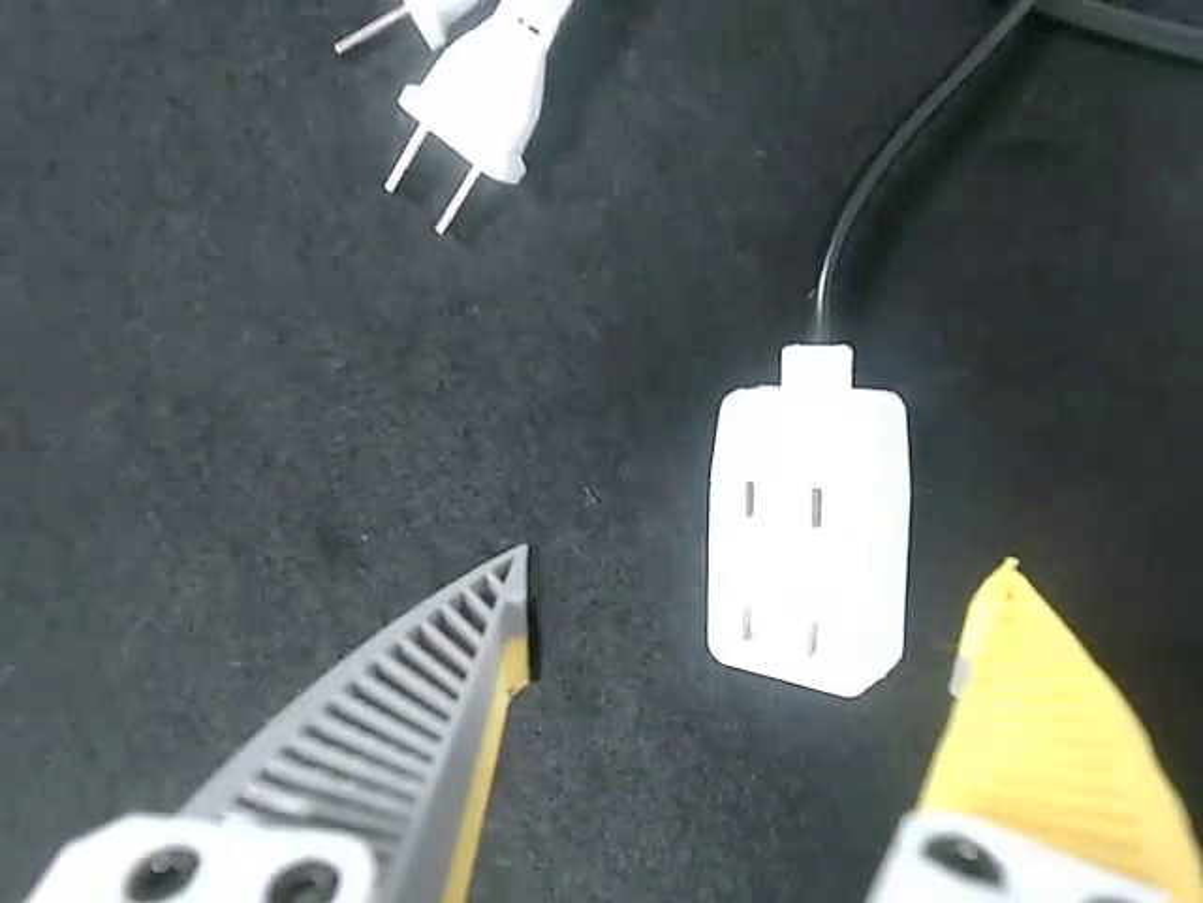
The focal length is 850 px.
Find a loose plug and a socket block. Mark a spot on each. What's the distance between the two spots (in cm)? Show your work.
Loose plug: at (480, 104), depth ≈ 15.0 cm
Socket block: at (809, 546), depth ≈ 14.3 cm
Gap across the image ≈ 9.5 cm
Depth gap = 15.0 − 14.3 = 0.7 cm
Distance = √(gap across the image² + depth gap²) = √(9.5² + 0.7²) = 9.5 cm
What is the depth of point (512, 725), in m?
0.17
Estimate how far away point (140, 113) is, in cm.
16.8
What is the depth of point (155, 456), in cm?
17.6
